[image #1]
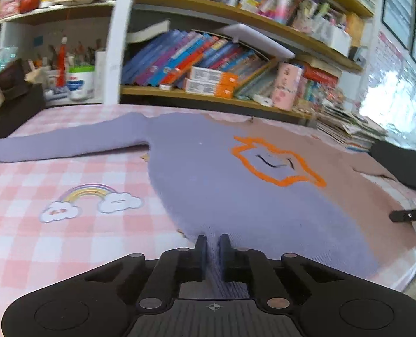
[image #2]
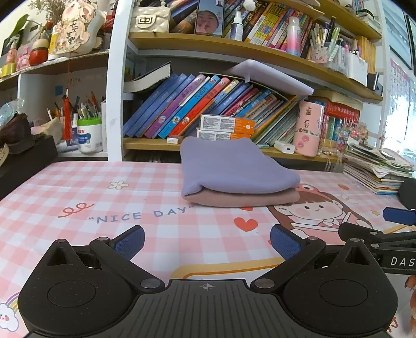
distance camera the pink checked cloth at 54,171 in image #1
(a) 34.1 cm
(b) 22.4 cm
b
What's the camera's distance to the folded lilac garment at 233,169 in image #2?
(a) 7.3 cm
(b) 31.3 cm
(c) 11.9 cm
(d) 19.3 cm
b
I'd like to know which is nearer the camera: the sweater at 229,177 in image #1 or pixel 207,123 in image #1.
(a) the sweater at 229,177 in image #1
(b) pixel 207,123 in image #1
a
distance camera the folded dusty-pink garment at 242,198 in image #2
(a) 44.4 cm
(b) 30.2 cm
b
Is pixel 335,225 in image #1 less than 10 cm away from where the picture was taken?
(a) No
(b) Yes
a
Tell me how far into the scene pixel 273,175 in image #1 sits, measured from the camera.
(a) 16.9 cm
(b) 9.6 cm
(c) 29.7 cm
c
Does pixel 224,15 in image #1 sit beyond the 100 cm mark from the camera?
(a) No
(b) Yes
a
